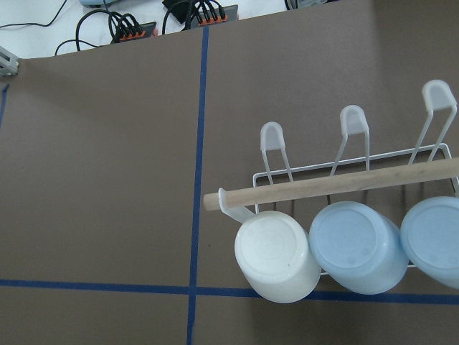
(1) Suppose a camera move to centre the wooden dowel is too small. Which side of centre will the wooden dowel still be on, left or right?
Solution: right
(2) Hit the wooden dowel from its right side, as seen in the image: would it move toward the picture's middle?
Solution: yes
